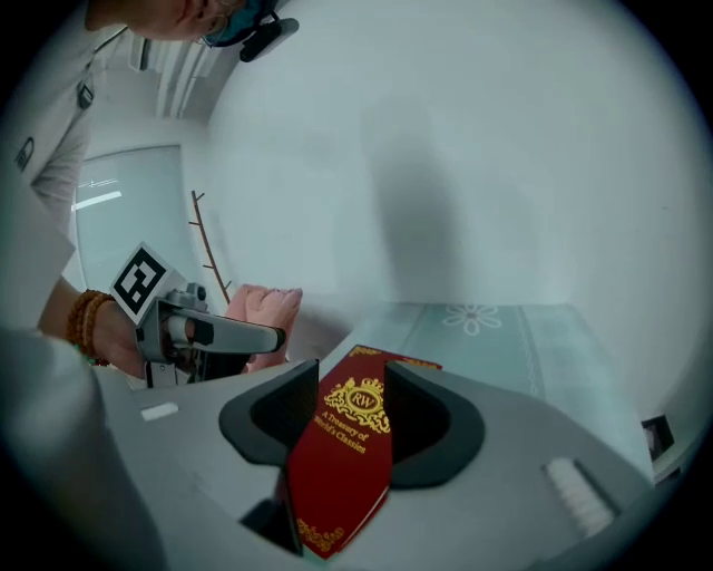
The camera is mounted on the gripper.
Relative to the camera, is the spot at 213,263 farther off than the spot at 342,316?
yes

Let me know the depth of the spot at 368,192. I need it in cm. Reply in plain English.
The depth is 49.9 cm.

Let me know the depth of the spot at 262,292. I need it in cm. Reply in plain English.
It's about 77.3 cm away.

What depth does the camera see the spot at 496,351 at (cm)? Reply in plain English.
Around 27.5 cm.

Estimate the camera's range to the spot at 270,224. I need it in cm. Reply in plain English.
It's about 85.0 cm away.

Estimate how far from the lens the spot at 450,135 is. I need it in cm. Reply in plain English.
Close to 31.4 cm.

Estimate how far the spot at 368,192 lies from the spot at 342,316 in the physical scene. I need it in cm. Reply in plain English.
roughly 53.0 cm

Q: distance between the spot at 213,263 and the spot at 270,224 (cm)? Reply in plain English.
They're about 93.4 cm apart.

